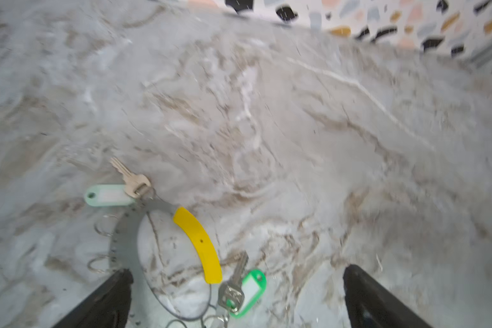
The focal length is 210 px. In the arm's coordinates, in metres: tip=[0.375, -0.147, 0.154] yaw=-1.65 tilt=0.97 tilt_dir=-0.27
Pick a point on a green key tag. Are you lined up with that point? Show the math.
Green key tag: at (253, 283)
Where the gripper would land if lowered vertically: (195, 281)
Offset right in the picture ≈ 0.060 m
Offset up in the picture ≈ -0.002 m
Picture right, in the arm's axes = (cos(yaw), sin(yaw)) = (cos(-1.65), sin(-1.65)) = (-0.079, -0.997)
Picture up, in the arm's axes = (-sin(yaw), cos(yaw)) = (0.997, -0.079)
Move = offset right × picture right + offset up × picture up = 0.060 × (-0.079, -0.997) + (-0.002) × (0.997, -0.079) = (-0.007, -0.060) m
Goal = tip + move = (0.375, -0.147) + (-0.007, -0.060) = (0.368, -0.207) m
Length of the move = √((-0.007)² + (-0.060)²) = 0.060 m
Lined up (within 0.02 m)? 0.060 ≥ 0.02, so no
